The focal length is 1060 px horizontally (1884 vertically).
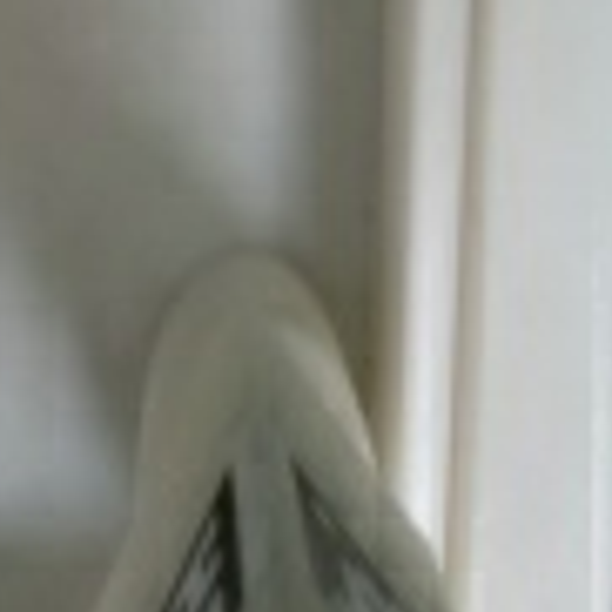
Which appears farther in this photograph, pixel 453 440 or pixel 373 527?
pixel 453 440

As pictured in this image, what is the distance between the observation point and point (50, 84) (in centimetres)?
15.7

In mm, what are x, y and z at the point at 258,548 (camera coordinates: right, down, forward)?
(-4, 11, 89)

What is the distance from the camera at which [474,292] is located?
5.53 inches

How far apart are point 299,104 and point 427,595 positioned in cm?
5.9

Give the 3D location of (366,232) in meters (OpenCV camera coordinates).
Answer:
(0.009, -0.006, 0.165)

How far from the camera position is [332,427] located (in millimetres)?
126

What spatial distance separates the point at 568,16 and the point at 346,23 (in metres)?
0.036

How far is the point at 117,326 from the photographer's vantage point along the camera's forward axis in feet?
0.531

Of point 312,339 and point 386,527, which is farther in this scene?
point 312,339

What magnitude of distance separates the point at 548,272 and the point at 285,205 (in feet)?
0.135

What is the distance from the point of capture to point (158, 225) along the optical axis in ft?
0.528

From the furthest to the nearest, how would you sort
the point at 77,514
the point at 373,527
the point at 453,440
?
1. the point at 77,514
2. the point at 453,440
3. the point at 373,527

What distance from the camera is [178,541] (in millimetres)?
102

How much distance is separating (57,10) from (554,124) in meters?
0.071

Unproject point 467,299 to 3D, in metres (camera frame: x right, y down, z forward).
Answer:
(0.021, 0.000, 0.141)

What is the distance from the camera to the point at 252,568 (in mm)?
88

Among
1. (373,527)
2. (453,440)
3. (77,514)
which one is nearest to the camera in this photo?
(373,527)

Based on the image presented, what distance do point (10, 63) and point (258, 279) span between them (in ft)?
0.134

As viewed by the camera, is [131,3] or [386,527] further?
[131,3]

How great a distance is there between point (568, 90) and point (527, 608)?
3.9 centimetres

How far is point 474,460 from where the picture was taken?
0.143 metres

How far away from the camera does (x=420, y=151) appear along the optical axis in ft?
0.456
